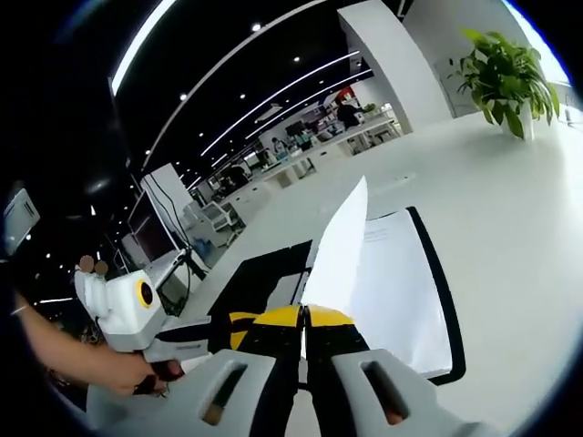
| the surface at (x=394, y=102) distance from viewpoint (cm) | 212.4 |
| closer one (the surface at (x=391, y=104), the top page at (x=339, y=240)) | top page at (x=339, y=240) |
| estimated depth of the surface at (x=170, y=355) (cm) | 10.9 |
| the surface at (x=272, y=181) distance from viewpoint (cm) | 291.6 |
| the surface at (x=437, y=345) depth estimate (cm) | 11.6 |
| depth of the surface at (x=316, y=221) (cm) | 53.0 |
